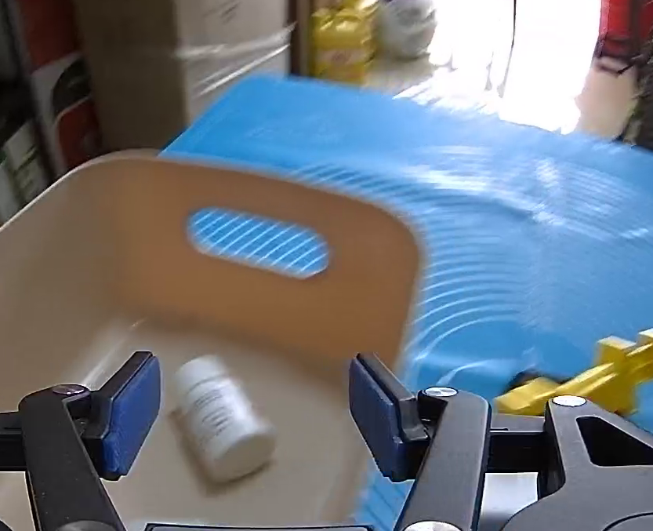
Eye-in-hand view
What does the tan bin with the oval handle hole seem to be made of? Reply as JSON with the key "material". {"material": "plastic"}
For this image, determine the depth of the yellow toy located at column 592, row 375. (in centimetres) 28.1 cm
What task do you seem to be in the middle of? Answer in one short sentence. I seem to be picking up a white bottle from a bin or placing it there.
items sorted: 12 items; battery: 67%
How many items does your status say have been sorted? 12 items
Tell me how far into the scene the surface at column 537, row 129 sits, measured from the camera. (in centimetres) 56.4 cm
what depth is the surface at column 40, row 92 at
(in centimetres) 101.4 cm
Is the surface at column 455, row 177 or the surface at column 165, row 285 the nearer one? the surface at column 165, row 285
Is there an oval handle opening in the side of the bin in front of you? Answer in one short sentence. Yes, the bin has an oval handle opening in its side.
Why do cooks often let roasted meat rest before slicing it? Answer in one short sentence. Resting helps the meat keep more of its juices when it is cut.
